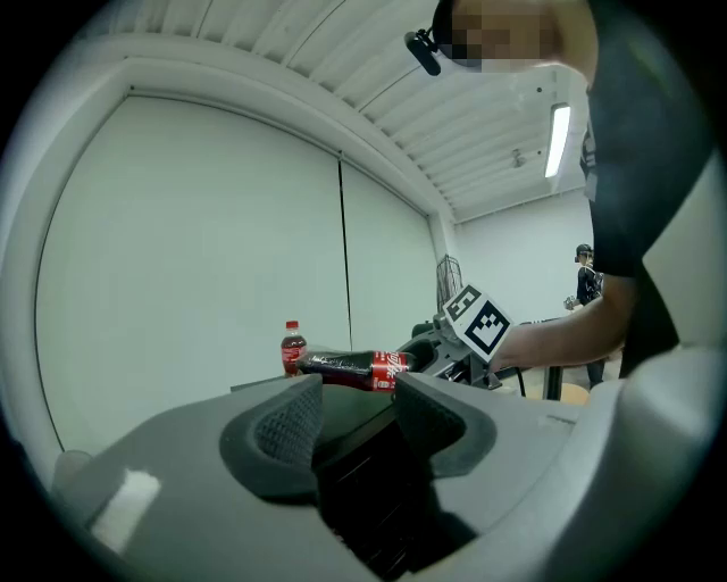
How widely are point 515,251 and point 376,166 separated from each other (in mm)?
2606

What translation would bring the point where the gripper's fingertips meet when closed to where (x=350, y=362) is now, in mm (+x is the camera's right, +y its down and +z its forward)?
(-28, 48, 121)

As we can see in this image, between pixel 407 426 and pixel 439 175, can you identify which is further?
pixel 439 175

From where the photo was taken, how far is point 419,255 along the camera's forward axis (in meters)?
2.042

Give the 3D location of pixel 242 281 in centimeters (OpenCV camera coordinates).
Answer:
(-56.6, -4.0, 69.6)

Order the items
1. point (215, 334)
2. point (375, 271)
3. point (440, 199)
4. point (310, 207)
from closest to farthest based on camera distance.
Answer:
point (215, 334)
point (310, 207)
point (375, 271)
point (440, 199)

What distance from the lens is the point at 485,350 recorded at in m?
0.180

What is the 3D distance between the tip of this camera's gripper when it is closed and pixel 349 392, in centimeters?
26.3

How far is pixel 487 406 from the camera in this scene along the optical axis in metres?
0.051

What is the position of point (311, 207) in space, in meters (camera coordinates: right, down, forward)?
(-0.345, -0.537, 1.026)

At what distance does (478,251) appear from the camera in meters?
2.694

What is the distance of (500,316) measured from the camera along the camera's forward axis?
18.1 cm

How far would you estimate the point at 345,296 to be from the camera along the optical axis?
112.8 centimetres

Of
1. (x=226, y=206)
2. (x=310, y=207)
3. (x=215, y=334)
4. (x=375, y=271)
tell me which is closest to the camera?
(x=215, y=334)

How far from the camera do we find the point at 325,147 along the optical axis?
1125mm

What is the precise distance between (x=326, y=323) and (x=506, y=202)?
3388mm

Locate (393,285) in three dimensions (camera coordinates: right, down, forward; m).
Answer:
(0.259, -0.038, 1.539)

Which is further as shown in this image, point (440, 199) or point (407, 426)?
point (440, 199)

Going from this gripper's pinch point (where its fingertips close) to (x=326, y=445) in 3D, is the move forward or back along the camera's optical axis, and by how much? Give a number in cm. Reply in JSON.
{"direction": "forward", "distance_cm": 5.9}

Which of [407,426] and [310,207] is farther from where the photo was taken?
[310,207]

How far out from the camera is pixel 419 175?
188.8 centimetres

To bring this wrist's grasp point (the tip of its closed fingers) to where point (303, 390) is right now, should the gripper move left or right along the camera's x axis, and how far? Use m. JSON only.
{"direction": "left", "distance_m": 0.036}

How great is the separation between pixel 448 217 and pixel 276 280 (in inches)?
114.46

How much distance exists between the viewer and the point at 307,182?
101.9 cm

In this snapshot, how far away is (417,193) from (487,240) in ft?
5.477

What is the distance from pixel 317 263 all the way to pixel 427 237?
1890 millimetres

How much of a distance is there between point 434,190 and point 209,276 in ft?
8.947
